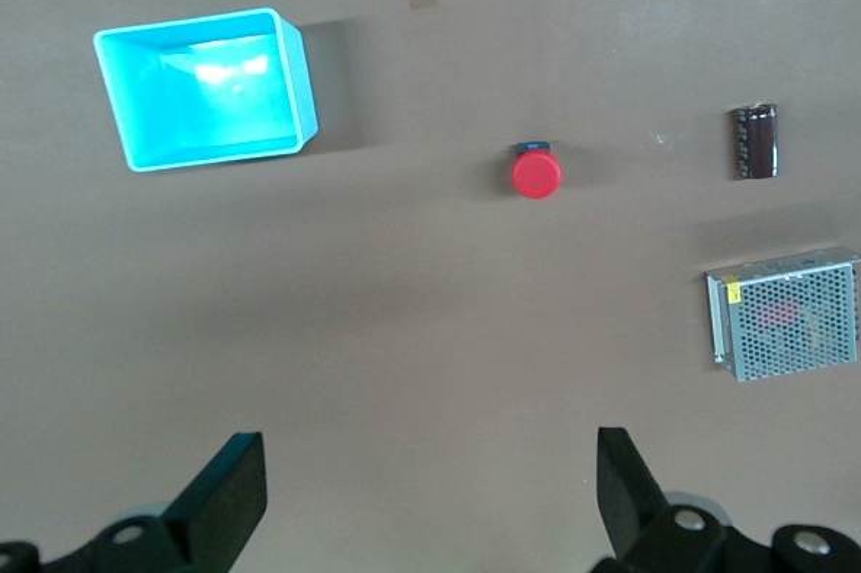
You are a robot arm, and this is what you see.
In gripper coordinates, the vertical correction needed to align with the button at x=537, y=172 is 8 centimeters up.
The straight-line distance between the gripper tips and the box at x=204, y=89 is 45 centimeters.
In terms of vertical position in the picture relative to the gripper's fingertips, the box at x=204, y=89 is further up.
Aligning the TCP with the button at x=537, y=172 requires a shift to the right.
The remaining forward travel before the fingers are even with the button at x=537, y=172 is 29 centimeters.
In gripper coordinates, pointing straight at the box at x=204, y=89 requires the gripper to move up.
